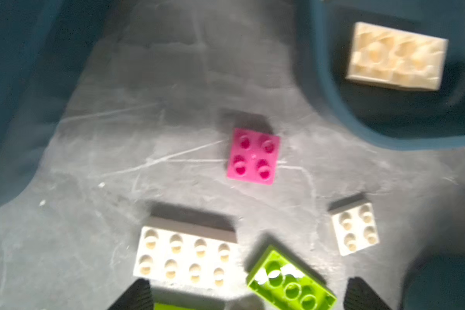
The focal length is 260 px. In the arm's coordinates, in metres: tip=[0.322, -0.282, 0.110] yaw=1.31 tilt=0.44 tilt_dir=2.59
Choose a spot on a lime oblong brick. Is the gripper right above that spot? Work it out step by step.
Lime oblong brick: pixel (277, 280)
Spot straight below the gripper: (232, 211)
Offset right in the picture ≈ 0.033 m
Offset up in the picture ≈ -0.048 m
Picture right, in the arm's axes = (cos(yaw), sin(yaw)) = (cos(1.31), sin(1.31)) = (0.258, 0.966)
Picture up, in the arm's axes = (-sin(yaw), cos(yaw)) = (-0.966, 0.258)
Move = offset right × picture right + offset up × picture up = 0.033 × (0.258, 0.966) + (-0.048) × (-0.966, 0.258) = (0.055, 0.019) m
New position = tip + move = (0.322, -0.282) + (0.055, 0.019) = (0.377, -0.263) m
Distance to move = √(0.055² + 0.019²) = 0.058 m
Lined up (within 0.02 m)? 0.058 ≥ 0.02, so no
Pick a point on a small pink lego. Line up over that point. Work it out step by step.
Small pink lego: pixel (254, 153)
Spot straight below the gripper: (232, 211)
Offset right in the picture ≈ 0.013 m
Offset up in the picture ≈ 0.042 m
Picture right, in the arm's axes = (cos(yaw), sin(yaw)) = (cos(1.31), sin(1.31)) = (0.258, 0.966)
Picture up, in the arm's axes = (-sin(yaw), cos(yaw)) = (-0.966, 0.258)
Move = offset right × picture right + offset up × picture up = 0.013 × (0.258, 0.966) + 0.042 × (-0.966, 0.258) = (-0.037, 0.023) m
New position = tip + move = (0.322, -0.282) + (-0.037, 0.023) = (0.285, -0.259) m
Distance to move = √((-0.037)² + 0.023²) = 0.044 m
Lined up to begin with (within 0.02 m)? 0.044 ≥ 0.02, so no
